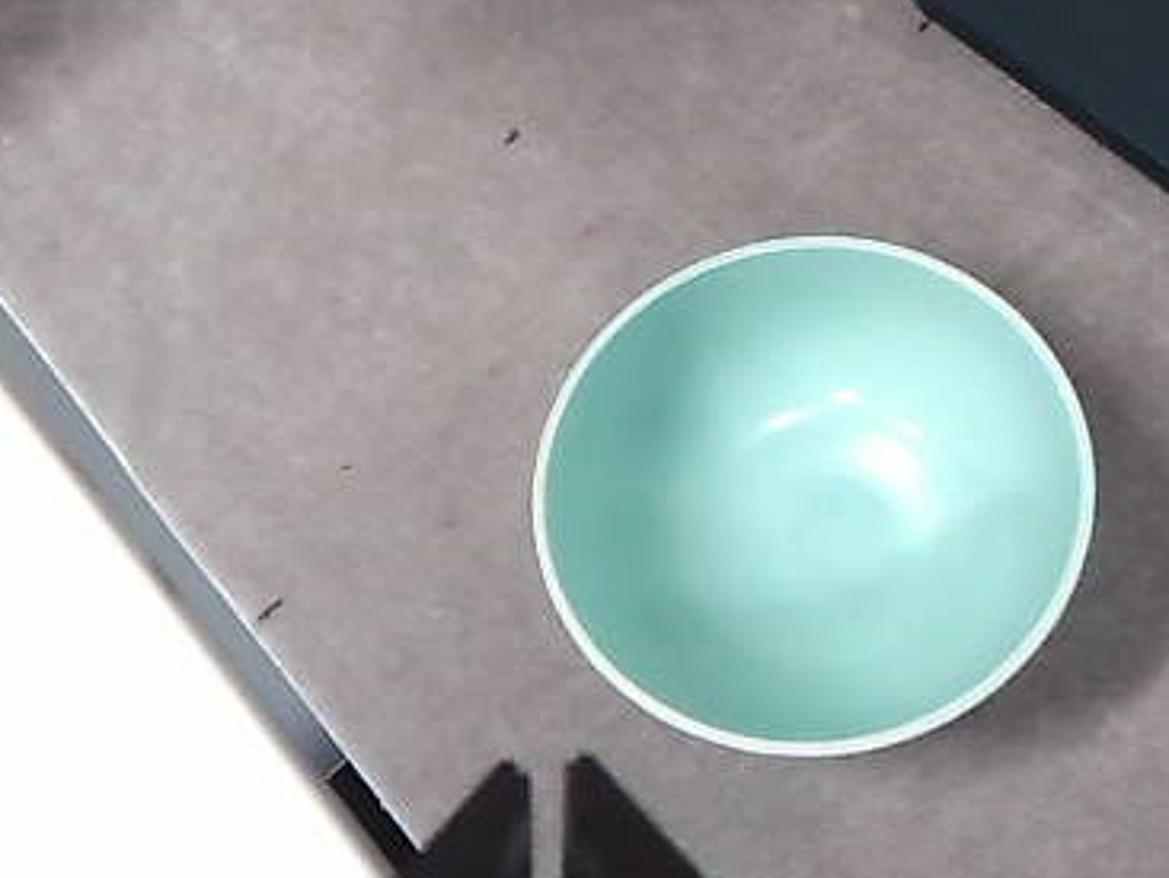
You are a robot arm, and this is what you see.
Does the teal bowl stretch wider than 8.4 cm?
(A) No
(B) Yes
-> (B) Yes
